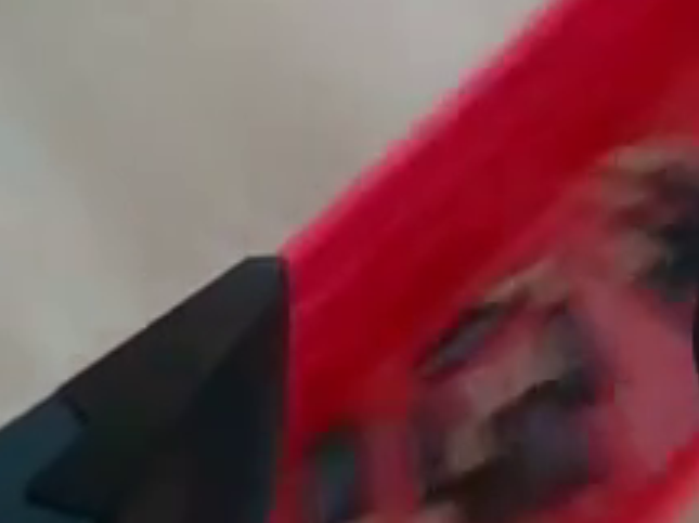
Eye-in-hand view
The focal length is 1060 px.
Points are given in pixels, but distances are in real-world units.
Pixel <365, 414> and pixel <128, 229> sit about 10.9 centimetres from each other.
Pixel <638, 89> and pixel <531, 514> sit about 12.3 centimetres from each other.
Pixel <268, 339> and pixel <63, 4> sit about 32.9 centimetres from each other.
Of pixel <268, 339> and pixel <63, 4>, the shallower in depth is pixel <268, 339>.
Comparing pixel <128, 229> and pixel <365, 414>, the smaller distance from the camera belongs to pixel <365, 414>.
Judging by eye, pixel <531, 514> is 29.3 centimetres from the camera.
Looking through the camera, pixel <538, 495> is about 29.4 centimetres away.
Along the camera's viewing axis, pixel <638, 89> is 30.1 centimetres out.
